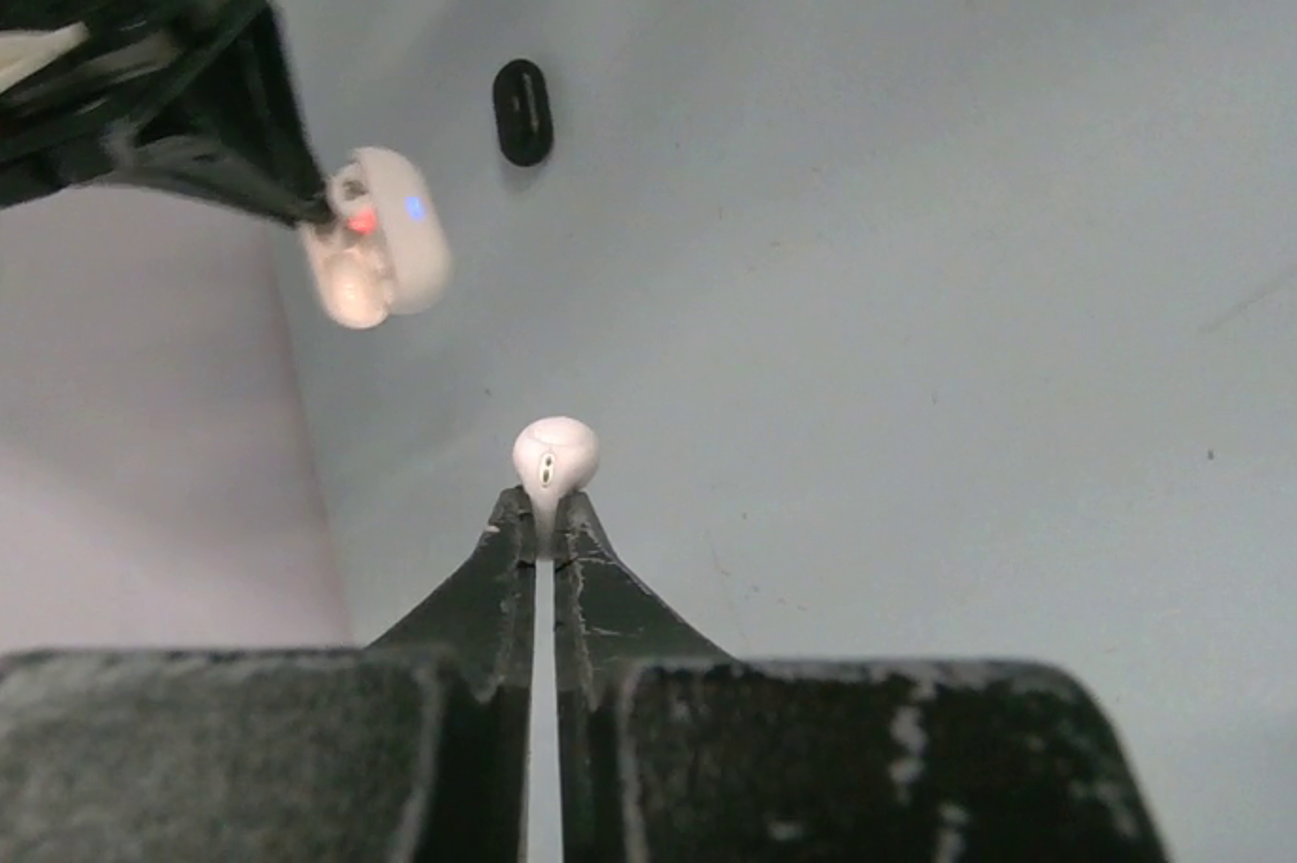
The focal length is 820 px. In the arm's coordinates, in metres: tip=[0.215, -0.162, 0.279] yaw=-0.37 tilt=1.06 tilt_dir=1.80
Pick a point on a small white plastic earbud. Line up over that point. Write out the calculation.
Small white plastic earbud: at (557, 445)
Going straight down, the gripper lands at: (1013, 422)
Offset right in the picture ≈ 0.002 m
Offset up in the picture ≈ 0.012 m, ignoring height (the point only appears below the landing spot because of the viewpoint)
Picture right, in the arm's axes = (cos(yaw), sin(yaw)) = (cos(-0.37), sin(-0.37)) = (0.932, -0.362)
Picture up, in the arm's axes = (-sin(yaw), cos(yaw)) = (0.362, 0.932)
Move = offset right × picture right + offset up × picture up = 0.002 × (0.932, -0.362) + 0.012 × (0.362, 0.932) = (0.006, 0.010) m
Target = tip + move = (0.215, -0.162) + (0.006, 0.010) = (0.221, -0.152) m
Distance to move = √(0.006² + 0.010²) = 0.012 m
Already lined up (within 0.02 m)? 0.012 < 0.02, so yes
